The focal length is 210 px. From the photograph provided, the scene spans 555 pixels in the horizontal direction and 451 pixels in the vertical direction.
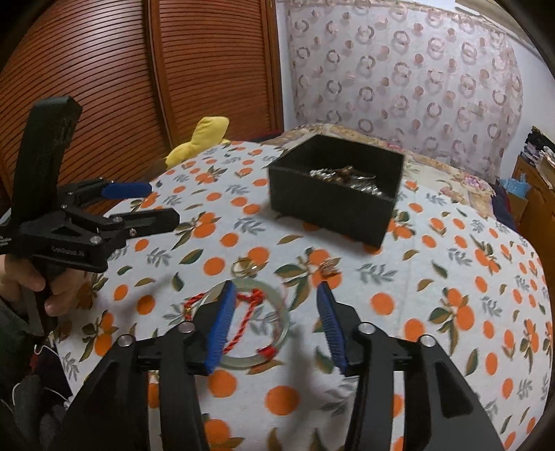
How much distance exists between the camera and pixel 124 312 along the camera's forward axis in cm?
15.3

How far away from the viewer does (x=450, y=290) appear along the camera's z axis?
0.14 m

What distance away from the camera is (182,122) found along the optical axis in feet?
2.46

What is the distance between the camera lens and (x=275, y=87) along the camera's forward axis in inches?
45.72

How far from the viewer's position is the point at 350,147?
0.26 meters

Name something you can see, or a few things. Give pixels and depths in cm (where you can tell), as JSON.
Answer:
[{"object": "pale jade bangle", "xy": [278, 342]}, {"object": "small brooch", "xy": [328, 267], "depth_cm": 18.1}, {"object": "black open box", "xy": [335, 189], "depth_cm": 17.9}, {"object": "red cord", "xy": [248, 312]}, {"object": "wooden slatted wardrobe", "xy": [121, 69]}]

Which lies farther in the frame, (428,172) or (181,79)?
(428,172)

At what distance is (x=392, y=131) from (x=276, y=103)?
1153mm

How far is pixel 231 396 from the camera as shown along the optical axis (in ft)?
0.35

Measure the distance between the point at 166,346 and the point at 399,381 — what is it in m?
0.14

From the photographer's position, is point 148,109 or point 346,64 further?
point 346,64

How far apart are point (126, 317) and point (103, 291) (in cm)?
5.5

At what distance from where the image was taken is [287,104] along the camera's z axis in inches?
78.33

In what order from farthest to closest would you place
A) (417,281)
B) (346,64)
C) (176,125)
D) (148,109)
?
(346,64) → (176,125) → (148,109) → (417,281)

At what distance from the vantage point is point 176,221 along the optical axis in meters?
0.15

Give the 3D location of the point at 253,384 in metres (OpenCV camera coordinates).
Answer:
(-0.015, 0.099, 0.115)

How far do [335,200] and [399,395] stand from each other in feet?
0.55

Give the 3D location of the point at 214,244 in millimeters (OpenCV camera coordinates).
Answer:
(-63, 10, 212)
